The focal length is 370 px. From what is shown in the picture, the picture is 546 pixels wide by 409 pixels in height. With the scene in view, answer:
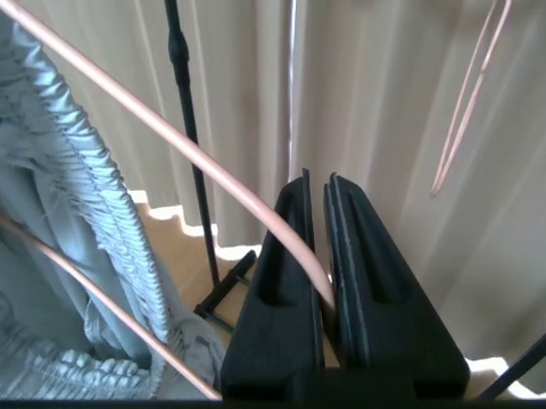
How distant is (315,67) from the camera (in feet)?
2.225

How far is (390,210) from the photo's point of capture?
80.7cm

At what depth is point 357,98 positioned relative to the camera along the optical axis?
655mm

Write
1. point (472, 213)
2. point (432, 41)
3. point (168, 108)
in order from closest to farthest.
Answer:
point (432, 41) → point (472, 213) → point (168, 108)

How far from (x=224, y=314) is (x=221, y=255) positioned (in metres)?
0.214

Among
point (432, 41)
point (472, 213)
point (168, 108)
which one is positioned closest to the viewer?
point (432, 41)

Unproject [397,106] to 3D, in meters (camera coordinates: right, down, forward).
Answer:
(0.222, -0.175, 0.646)

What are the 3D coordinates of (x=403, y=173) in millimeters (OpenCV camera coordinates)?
(261, -62, 725)

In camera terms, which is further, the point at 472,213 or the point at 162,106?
the point at 162,106

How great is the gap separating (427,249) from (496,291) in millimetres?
177

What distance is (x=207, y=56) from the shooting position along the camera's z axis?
0.776 m

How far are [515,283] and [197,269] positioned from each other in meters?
0.948

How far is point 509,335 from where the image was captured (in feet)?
2.839

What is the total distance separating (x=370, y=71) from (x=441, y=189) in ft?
0.869

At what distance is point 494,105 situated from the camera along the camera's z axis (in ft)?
1.819

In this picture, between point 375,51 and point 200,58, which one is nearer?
point 375,51

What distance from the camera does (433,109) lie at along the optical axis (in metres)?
0.608

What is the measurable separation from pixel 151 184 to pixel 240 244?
0.359m

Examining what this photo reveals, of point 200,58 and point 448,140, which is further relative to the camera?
point 200,58

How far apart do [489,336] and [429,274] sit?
23.5 cm

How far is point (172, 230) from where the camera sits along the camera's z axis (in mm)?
1402

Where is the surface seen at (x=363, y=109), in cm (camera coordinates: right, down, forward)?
(16.7, -17.4, 67.2)

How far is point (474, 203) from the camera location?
2.277ft
